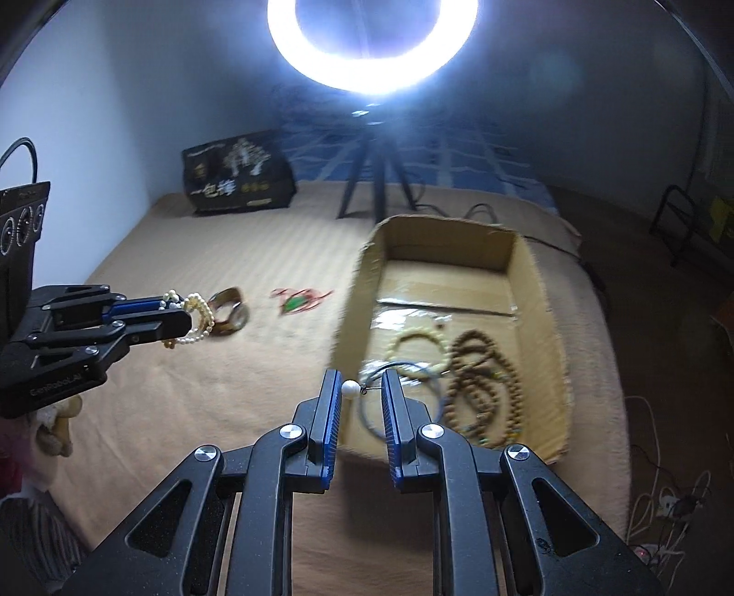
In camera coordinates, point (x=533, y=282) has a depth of 9.7 in.
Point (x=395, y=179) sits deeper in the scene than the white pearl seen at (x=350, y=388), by 17.6 in.
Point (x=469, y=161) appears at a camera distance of 26.2 in.
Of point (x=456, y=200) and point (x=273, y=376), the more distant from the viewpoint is point (x=456, y=200).
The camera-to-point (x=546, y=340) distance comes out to 8.1 in.
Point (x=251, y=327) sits 12.0 in from the camera.
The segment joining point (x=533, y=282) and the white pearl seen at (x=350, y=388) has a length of 8.8 in.
